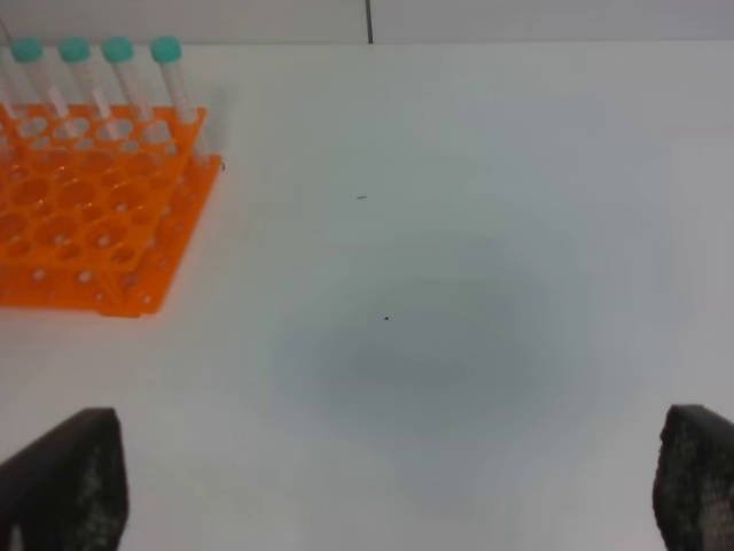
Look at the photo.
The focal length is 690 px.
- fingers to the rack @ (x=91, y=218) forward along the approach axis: 36.1 cm
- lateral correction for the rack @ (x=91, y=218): left
